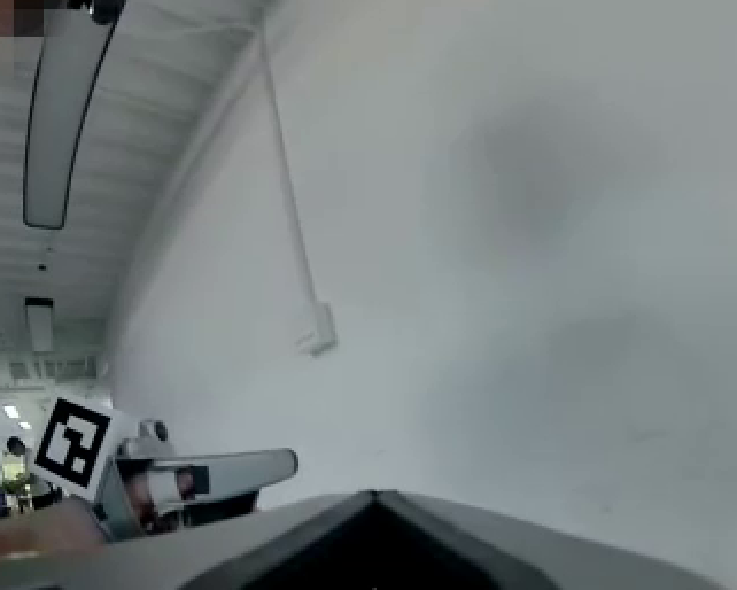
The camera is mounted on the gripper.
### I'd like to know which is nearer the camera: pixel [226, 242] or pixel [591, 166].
Pixel [591, 166].

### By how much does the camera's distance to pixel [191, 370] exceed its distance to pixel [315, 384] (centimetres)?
47.2 cm.

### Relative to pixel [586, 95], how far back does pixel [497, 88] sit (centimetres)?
8.9 cm.

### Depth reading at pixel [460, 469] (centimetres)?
46.7 cm.

